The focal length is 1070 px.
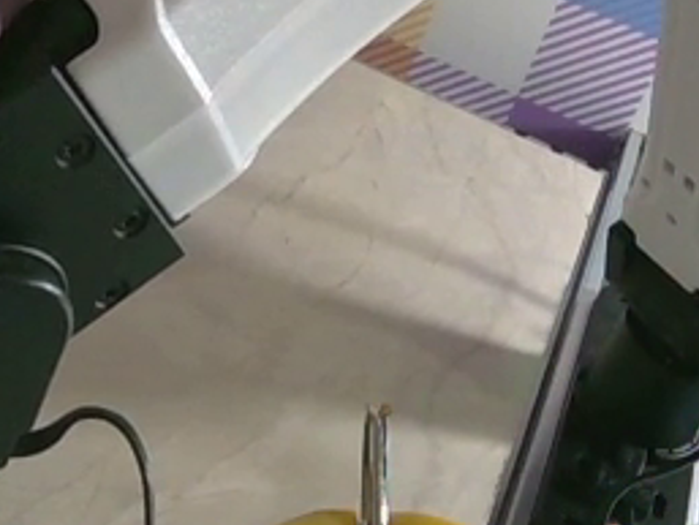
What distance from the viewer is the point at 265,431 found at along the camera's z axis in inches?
19.78

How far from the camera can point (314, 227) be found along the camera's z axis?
0.62 metres

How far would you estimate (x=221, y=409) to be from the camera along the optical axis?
503mm

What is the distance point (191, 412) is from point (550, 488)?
6.77 inches

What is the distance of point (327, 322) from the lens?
22.39 inches

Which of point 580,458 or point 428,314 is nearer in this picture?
point 580,458

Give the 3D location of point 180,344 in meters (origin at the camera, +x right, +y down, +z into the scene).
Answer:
(-0.082, 0.039, 0.528)

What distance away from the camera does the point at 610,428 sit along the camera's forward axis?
53.3 centimetres

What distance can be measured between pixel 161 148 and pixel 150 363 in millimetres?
344

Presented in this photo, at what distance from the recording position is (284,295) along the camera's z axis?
0.57 metres

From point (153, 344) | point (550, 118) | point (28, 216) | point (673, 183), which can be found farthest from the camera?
point (550, 118)

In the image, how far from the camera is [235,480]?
47.7 centimetres

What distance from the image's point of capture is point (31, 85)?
161mm

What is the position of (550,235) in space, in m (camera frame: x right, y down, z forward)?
(0.129, -0.018, 0.686)

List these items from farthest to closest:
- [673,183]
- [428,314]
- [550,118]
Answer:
1. [550,118]
2. [428,314]
3. [673,183]

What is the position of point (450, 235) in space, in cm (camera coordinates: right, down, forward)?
(6.2, -1.7, 65.6)

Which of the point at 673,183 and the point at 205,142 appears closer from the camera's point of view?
the point at 205,142

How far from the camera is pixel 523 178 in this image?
0.73 metres

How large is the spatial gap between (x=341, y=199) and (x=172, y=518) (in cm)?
25.4

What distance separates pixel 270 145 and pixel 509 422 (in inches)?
9.38

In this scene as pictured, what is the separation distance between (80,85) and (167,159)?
2.2 centimetres

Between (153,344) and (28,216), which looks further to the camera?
(153,344)

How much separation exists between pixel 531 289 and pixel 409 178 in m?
0.11
